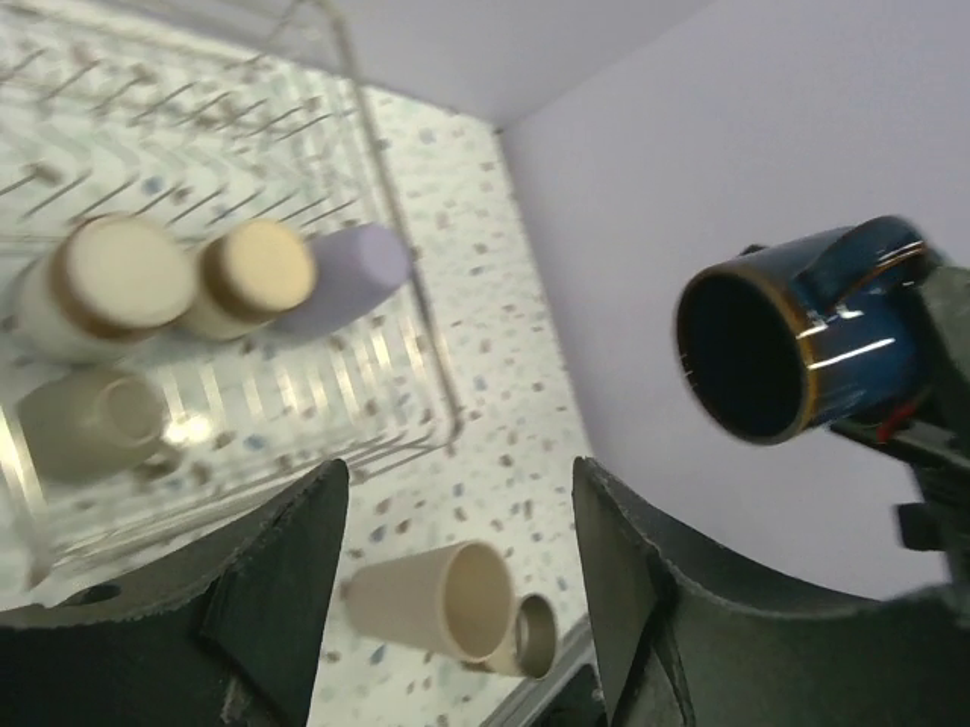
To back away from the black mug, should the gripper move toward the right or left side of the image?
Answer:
left
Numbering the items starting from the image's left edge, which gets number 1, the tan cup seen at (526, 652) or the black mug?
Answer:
the tan cup
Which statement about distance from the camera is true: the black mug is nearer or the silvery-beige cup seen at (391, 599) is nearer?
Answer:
the black mug is nearer
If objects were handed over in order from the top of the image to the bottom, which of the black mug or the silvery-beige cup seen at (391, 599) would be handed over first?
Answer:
the black mug
